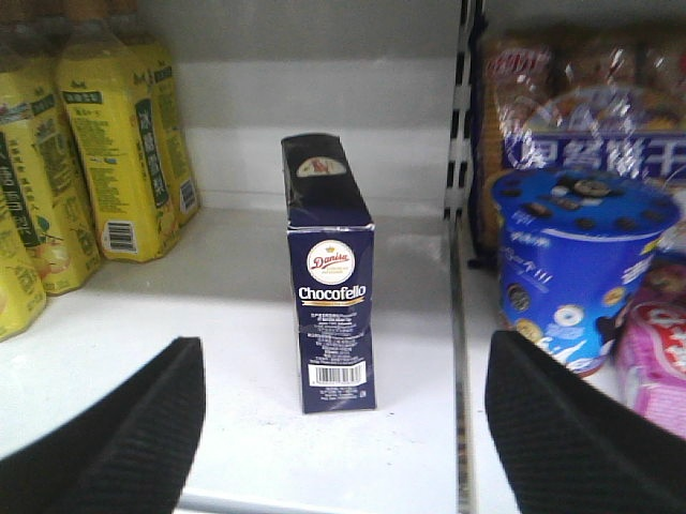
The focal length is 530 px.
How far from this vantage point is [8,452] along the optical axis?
28.8 centimetres

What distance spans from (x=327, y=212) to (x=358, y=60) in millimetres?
263

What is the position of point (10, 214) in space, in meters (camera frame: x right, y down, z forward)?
(-0.233, -0.018, 0.374)

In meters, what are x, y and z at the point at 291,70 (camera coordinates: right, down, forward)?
(-0.047, -0.159, 0.496)

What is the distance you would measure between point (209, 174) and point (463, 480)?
402 millimetres

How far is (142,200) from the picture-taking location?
448 millimetres

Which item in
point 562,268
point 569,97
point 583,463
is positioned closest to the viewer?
point 583,463

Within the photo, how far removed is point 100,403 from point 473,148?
0.40 meters

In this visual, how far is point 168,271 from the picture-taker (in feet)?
1.51

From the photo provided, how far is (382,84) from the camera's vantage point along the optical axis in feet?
1.60

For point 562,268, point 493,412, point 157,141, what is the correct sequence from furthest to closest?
point 157,141 > point 562,268 > point 493,412

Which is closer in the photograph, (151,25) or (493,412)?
(493,412)

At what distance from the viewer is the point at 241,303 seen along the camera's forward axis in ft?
1.35

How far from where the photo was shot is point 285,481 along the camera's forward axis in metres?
0.27

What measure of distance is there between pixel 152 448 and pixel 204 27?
1.540ft

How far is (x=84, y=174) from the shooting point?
1.457ft

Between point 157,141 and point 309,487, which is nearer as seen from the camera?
point 309,487

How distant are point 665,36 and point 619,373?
9.41 inches

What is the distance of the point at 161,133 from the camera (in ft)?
1.58

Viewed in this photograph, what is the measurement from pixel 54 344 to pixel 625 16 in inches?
19.76

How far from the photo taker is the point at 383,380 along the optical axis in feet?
1.08

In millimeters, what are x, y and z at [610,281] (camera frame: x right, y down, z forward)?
(142, 22, 281)

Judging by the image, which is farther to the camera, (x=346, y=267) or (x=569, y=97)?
(x=569, y=97)
